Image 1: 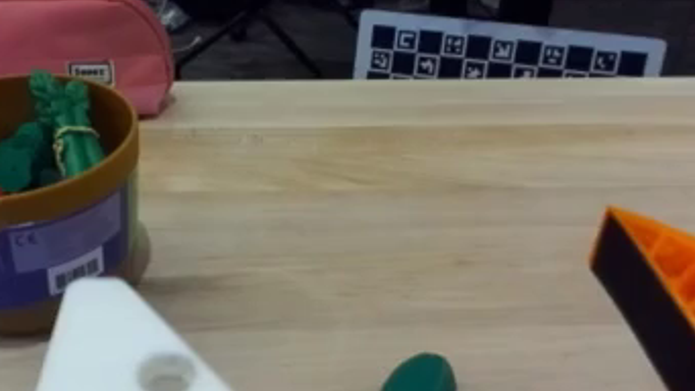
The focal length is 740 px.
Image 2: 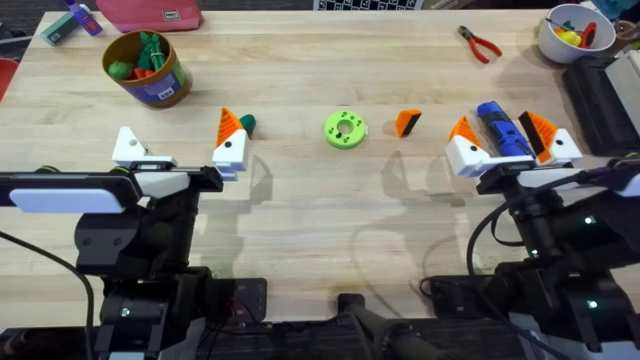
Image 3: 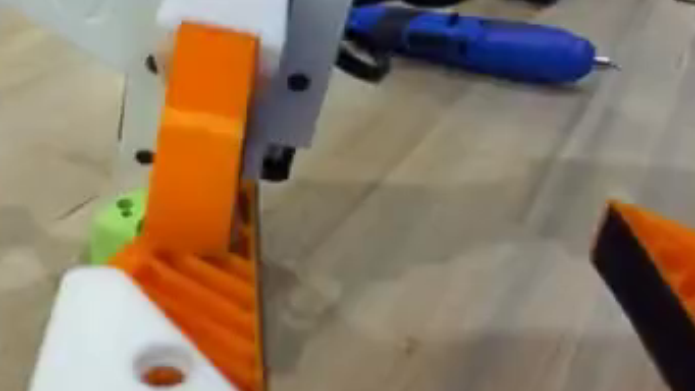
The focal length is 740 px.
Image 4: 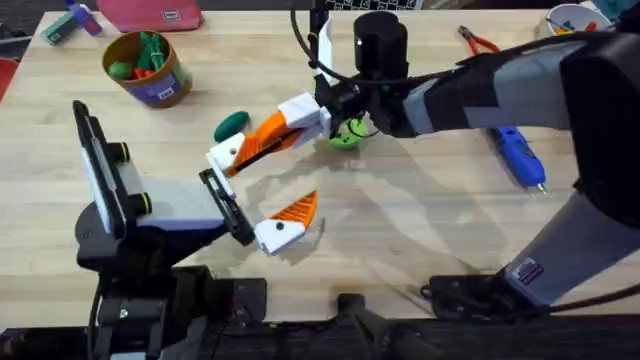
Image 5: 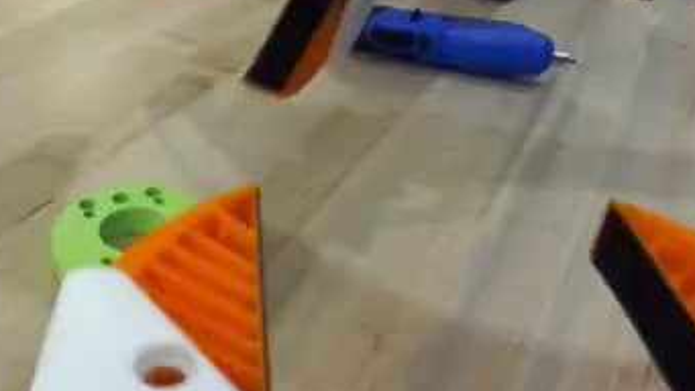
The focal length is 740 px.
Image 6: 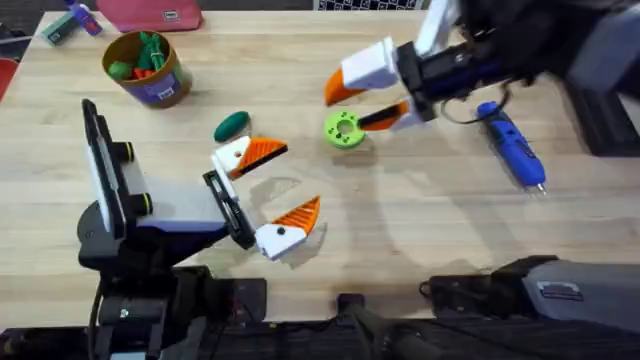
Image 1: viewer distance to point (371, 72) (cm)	171.9
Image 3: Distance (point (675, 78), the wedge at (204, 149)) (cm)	63.4
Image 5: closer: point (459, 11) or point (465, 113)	point (465, 113)
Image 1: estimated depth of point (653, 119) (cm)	64.5
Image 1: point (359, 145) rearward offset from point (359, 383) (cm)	20.0
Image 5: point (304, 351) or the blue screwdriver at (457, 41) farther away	blue screwdriver at (457, 41)
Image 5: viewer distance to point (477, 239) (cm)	46.8
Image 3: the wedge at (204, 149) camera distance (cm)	15.3
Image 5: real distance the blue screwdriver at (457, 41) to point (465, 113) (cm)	6.9
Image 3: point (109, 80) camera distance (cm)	56.2
